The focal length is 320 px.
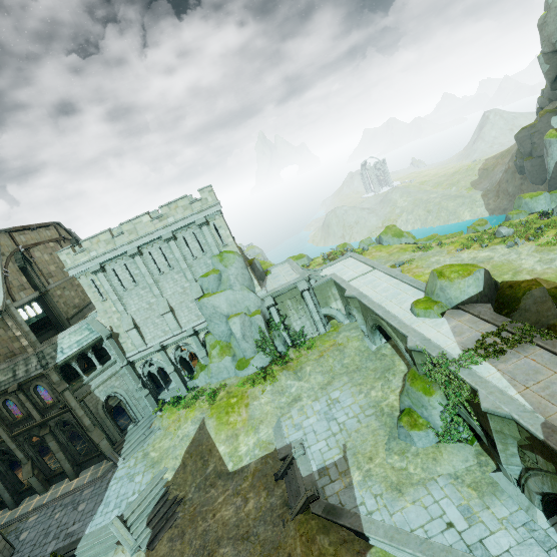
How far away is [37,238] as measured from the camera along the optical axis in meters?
32.0

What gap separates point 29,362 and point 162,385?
12141mm

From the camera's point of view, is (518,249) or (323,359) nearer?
(323,359)

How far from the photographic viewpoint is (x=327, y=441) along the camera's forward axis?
2018cm

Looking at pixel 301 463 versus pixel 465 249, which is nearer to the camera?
pixel 301 463

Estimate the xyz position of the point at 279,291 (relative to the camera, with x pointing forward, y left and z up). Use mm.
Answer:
(29879, -47, -1116)

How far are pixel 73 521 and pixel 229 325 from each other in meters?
16.9

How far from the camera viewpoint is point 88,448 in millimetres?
29129

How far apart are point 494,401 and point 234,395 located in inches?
761

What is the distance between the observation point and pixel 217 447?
23692mm

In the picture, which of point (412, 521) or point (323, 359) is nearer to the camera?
point (412, 521)

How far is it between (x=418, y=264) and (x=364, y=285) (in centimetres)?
1376

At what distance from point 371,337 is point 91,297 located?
24.1 meters

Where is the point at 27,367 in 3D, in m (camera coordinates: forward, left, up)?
(25.41, 19.48, -6.83)

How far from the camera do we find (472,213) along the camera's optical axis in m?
63.0

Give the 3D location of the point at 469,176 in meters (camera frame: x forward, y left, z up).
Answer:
(71.56, -43.41, 23.22)

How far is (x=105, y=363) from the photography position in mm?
31272

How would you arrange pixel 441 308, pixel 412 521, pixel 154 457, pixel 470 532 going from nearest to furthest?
pixel 470 532
pixel 412 521
pixel 441 308
pixel 154 457

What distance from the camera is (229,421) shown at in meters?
24.9

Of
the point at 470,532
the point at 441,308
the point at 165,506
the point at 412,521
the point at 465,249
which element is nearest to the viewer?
the point at 470,532

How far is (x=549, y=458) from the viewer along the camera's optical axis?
421 inches

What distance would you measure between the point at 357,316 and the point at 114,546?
2198 cm

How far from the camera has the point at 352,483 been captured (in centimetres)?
1712
